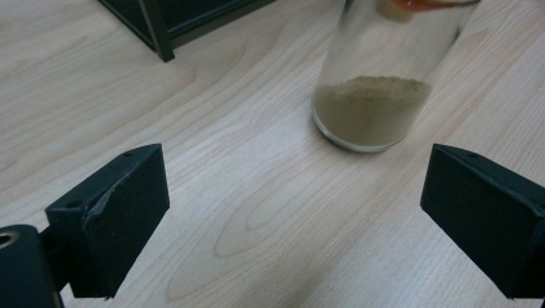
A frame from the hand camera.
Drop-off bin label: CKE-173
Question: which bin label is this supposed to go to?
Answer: It should go to the bin labelled CKE-173.

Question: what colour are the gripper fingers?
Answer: Black, or very dark

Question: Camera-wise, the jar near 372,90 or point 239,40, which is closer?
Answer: The jar near 372,90.

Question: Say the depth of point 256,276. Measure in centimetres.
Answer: 19.2 cm.

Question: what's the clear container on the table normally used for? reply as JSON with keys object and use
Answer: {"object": "clear container", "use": "storing and keeping dry goods or other contents"}

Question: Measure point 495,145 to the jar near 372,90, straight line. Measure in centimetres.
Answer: 15.3 cm.

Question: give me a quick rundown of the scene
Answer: A clear container partly filled with a powdery material stands on a wood-grain surface. Part of a dark frame-like object shows at the top left. The two gripper fingers are visible at the left and right edges.

